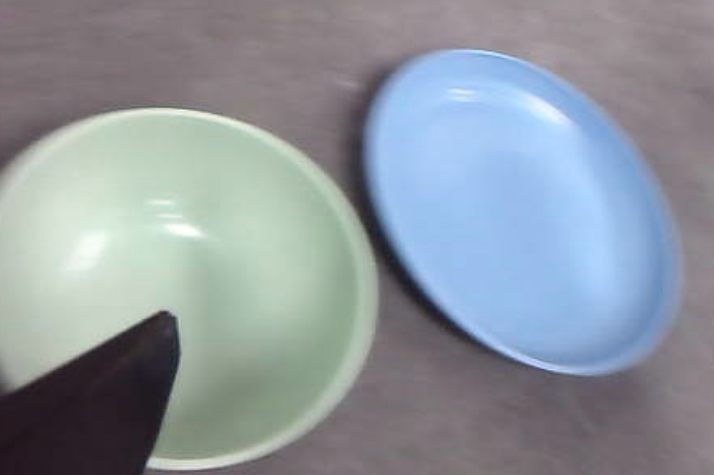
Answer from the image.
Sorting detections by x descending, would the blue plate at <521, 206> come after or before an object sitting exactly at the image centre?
before
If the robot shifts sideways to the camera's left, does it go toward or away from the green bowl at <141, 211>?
toward
